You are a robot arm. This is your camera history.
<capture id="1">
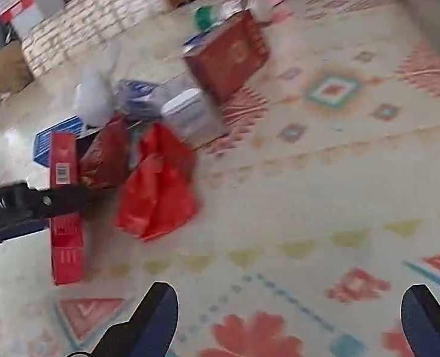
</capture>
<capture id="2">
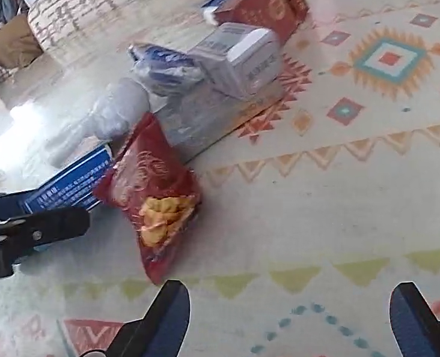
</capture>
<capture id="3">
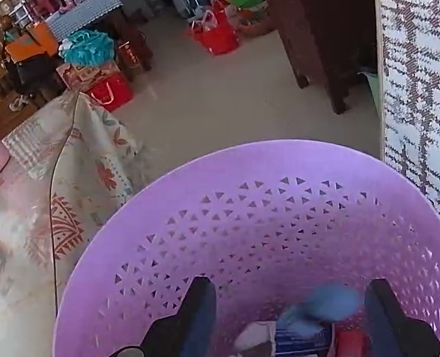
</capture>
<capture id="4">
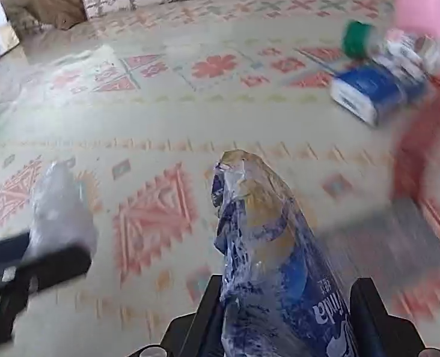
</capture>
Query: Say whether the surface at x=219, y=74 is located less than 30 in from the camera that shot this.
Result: yes
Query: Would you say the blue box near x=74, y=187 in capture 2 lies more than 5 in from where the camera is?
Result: yes
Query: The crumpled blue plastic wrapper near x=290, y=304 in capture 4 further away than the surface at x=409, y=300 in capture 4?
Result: no
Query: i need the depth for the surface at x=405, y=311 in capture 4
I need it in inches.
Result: I'd estimate 7 in.
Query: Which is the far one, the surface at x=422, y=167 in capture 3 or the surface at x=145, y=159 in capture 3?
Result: The farther one is the surface at x=145, y=159 in capture 3.
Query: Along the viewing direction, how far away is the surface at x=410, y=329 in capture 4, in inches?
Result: It's roughly 3 in from the lens.
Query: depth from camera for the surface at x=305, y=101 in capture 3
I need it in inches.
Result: Approximately 66 in.
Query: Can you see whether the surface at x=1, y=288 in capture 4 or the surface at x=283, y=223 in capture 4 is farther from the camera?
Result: Probably the surface at x=1, y=288 in capture 4.
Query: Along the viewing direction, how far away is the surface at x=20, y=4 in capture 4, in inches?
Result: Around 30 in.
